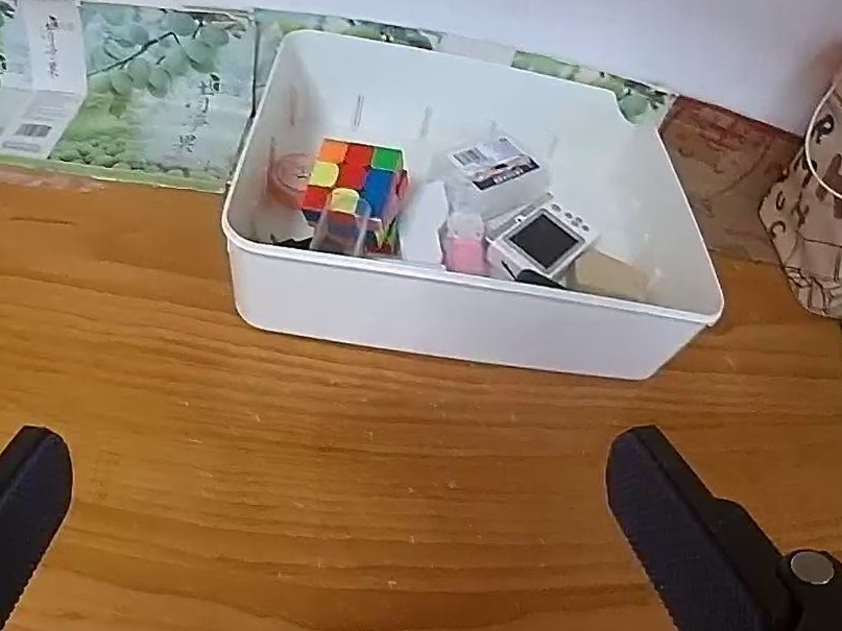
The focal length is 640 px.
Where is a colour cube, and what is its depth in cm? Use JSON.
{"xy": [351, 174], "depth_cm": 41.4}
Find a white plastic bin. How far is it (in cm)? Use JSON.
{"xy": [421, 103], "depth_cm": 53.3}
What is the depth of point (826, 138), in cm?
45.2
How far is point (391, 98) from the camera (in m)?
0.534
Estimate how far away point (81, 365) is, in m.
0.368
